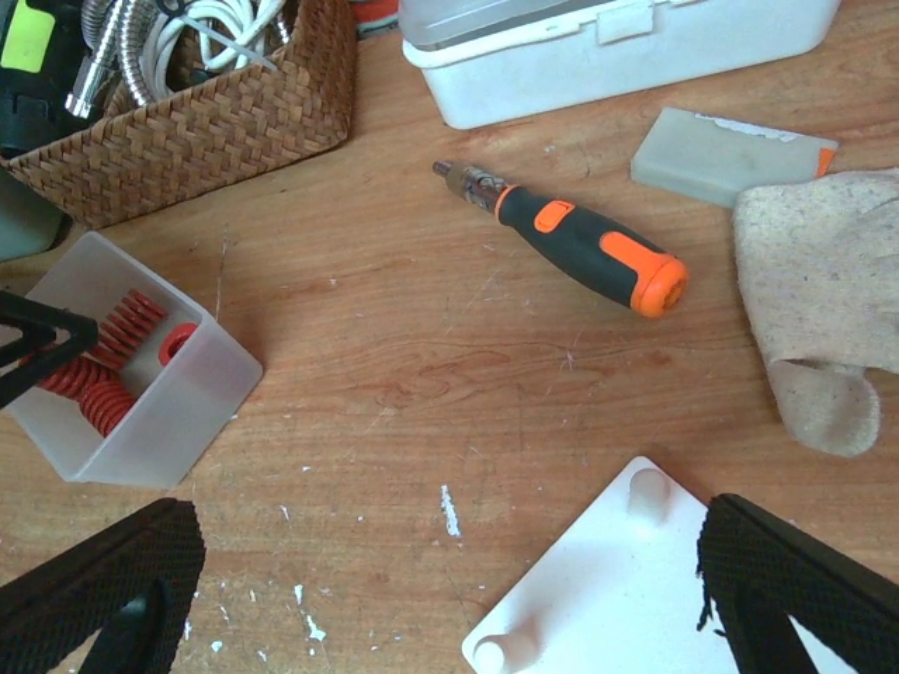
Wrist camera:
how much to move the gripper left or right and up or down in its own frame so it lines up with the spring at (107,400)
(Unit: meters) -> Left by 0.219 m, then down by 0.120 m
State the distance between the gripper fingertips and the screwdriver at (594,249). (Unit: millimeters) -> 219 mm
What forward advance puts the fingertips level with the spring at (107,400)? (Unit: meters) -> 0.213 m
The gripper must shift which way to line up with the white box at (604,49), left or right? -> Right
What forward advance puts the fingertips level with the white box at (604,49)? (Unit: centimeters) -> 30.9 cm
